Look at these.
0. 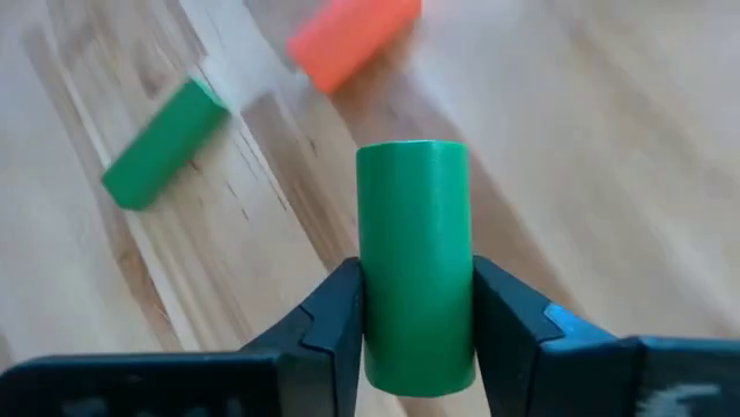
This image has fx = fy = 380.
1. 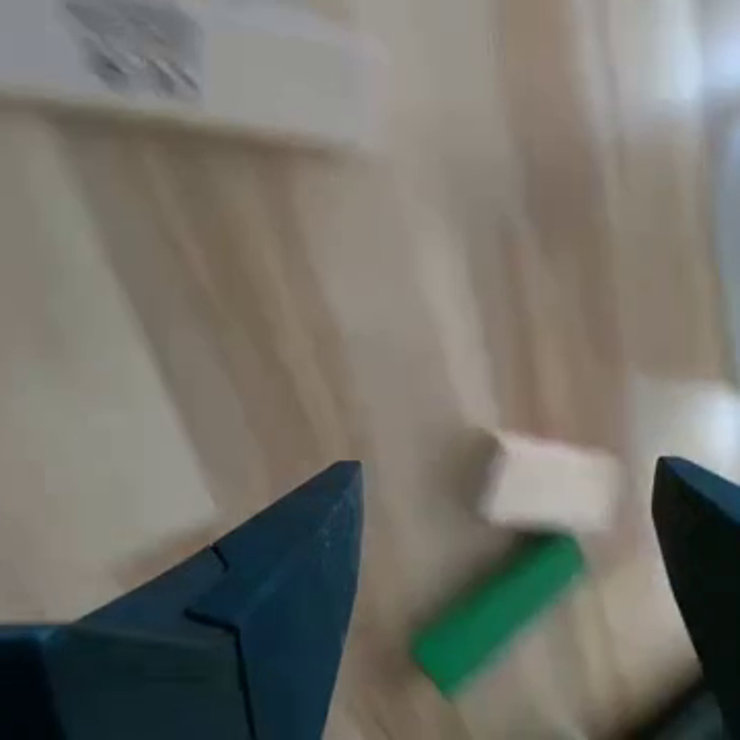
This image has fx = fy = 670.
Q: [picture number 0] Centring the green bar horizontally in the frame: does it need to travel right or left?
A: Right
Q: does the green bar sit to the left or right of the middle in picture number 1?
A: Right
